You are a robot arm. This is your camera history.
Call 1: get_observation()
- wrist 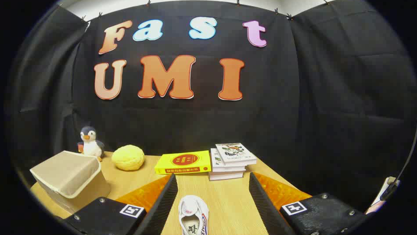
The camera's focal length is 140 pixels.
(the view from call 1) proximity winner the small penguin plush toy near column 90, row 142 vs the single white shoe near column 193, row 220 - The single white shoe.
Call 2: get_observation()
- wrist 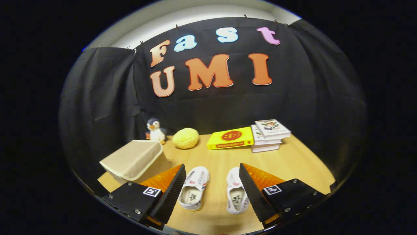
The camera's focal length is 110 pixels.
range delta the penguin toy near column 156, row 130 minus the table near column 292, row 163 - 37.6 cm.
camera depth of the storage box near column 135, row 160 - 26.5 cm.
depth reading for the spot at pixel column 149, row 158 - 33.1 cm.
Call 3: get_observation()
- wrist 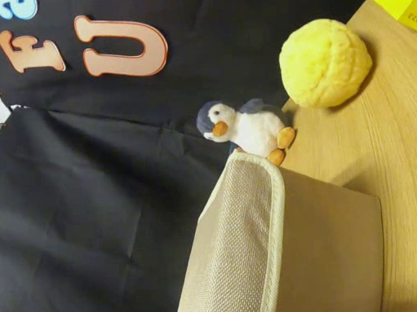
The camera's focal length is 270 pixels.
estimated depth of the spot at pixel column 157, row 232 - 96.2 cm.
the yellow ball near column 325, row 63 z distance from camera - 33.2 cm.
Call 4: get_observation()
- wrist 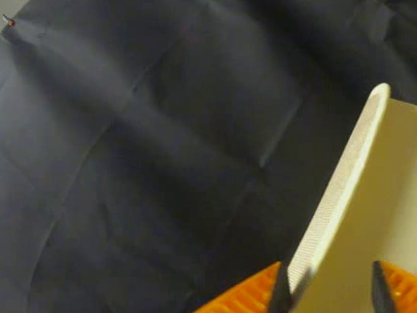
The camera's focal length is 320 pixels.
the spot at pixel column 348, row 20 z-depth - 70.8 cm.
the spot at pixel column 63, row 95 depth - 79.5 cm.
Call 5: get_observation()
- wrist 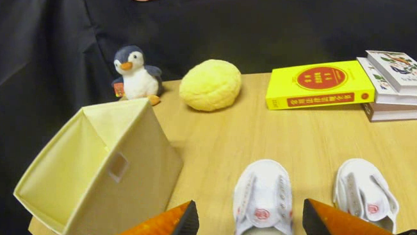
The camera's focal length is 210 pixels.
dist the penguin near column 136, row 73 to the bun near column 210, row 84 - 27.3 cm.
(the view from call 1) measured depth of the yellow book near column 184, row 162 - 65.2 cm.
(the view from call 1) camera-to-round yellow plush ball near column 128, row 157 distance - 58.0 cm.
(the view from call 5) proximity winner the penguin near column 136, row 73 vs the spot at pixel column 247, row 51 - The penguin near column 136, row 73.
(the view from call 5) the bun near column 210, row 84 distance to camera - 51.9 cm.
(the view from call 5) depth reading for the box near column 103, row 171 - 22.3 cm.
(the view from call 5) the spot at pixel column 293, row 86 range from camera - 50.2 cm.
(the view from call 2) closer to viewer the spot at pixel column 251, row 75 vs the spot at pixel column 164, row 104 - The spot at pixel column 251, row 75.
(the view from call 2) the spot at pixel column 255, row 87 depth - 74.2 cm.
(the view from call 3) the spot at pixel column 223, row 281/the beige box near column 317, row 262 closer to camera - The spot at pixel column 223, row 281.
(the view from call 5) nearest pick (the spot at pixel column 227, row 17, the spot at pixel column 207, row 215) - The spot at pixel column 207, row 215.
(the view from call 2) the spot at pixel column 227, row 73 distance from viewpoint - 74.0 cm.
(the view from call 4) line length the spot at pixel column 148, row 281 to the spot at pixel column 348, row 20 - 91.7 cm.
